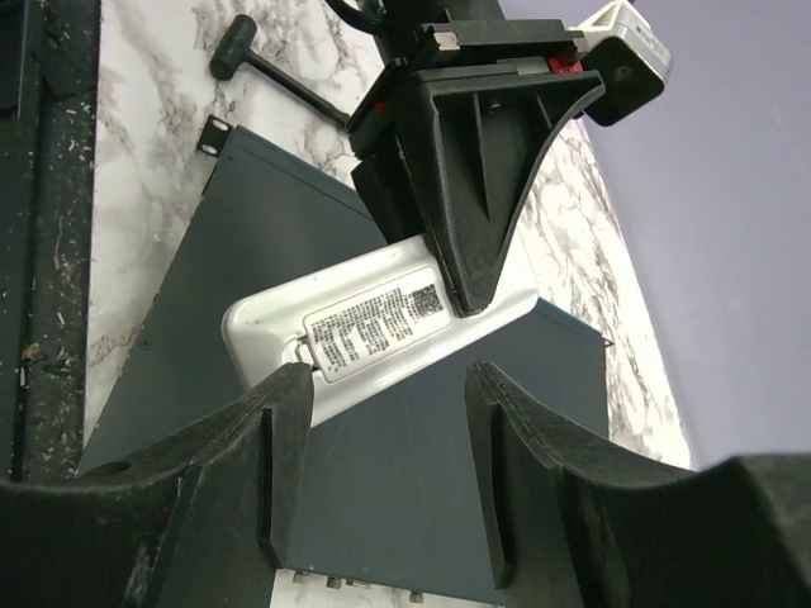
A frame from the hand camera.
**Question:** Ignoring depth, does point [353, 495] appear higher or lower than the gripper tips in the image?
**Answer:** Point [353, 495] is lower in the image.

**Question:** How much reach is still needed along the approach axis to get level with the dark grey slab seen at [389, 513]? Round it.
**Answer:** 0.03m more.

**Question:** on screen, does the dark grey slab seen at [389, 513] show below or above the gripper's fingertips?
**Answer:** In the photo, the dark grey slab seen at [389, 513] is below the gripper's fingertips.

